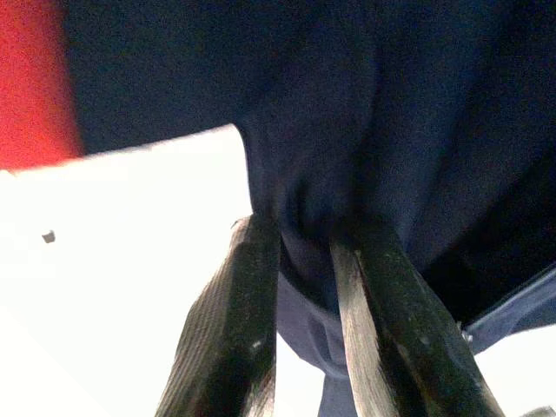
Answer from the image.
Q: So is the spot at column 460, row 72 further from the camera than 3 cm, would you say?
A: Yes
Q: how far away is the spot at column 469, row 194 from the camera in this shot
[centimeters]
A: I'd say 9.0 cm.
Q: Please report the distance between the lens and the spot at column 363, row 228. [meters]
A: Looks like 0.076 m.
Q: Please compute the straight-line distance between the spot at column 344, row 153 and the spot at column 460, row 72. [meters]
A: 0.030 m
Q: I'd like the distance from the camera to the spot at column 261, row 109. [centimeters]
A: The camera is 8.8 cm from the spot at column 261, row 109.
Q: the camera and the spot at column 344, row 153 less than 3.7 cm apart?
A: No
